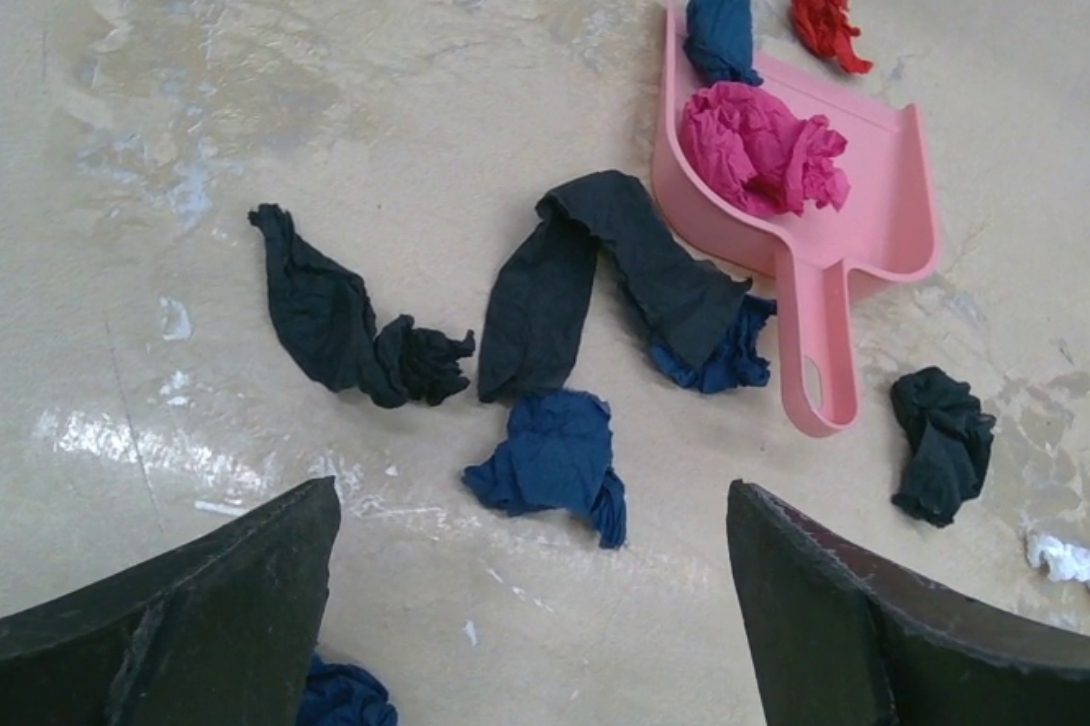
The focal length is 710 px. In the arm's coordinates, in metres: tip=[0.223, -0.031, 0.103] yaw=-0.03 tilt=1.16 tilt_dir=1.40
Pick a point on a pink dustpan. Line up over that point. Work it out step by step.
Pink dustpan: at (884, 249)
Going straight down, the gripper lands at: (449, 531)
Gap right in the picture ≈ 0.198 m
Gap up in the picture ≈ 0.138 m
Picture right, in the arm's axes = (cos(yaw), sin(yaw)) = (cos(-0.03), sin(-0.03)) = (1.000, -0.030)
Picture up, in the arm's axes = (-sin(yaw), cos(yaw)) = (0.030, 1.000)
Move = gap right * picture right + gap up * picture up = 0.198 * (1.000, -0.030) + 0.138 * (0.030, 1.000) = (0.202, 0.132) m
Target = tip + move = (0.223, -0.031) + (0.202, 0.132) = (0.425, 0.101) m
Distance to move = sqrt(0.202^2 + 0.132^2) = 0.241 m
Lined up already (within 0.02 m)? 0.241 >= 0.02, so no
